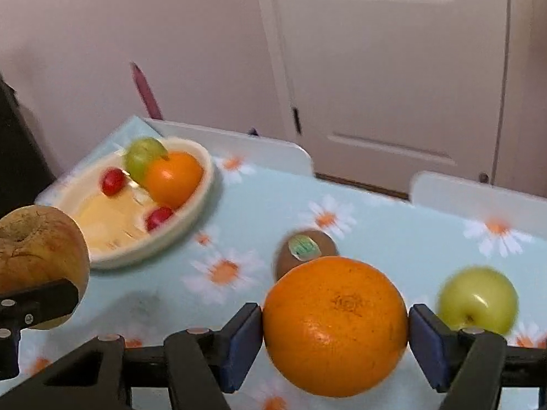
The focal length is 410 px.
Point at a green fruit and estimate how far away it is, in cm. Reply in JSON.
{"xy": [144, 150], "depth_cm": 42.1}
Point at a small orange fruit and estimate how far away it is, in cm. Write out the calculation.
Pixel: (333, 319)
Edge pixels: (263, 326), (407, 326)
Apparent size = 407 - 263 = 144 px
Real size ~ 4.8 cm
Distance = focal length * real size / apparent size = 410 * 4.8 / 144 = 13.7 cm
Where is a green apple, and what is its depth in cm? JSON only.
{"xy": [478, 297], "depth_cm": 23.8}
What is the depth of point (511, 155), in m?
1.231
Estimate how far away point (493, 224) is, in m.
0.339
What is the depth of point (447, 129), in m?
1.295
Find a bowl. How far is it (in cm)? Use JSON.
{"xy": [83, 184], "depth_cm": 43.5}
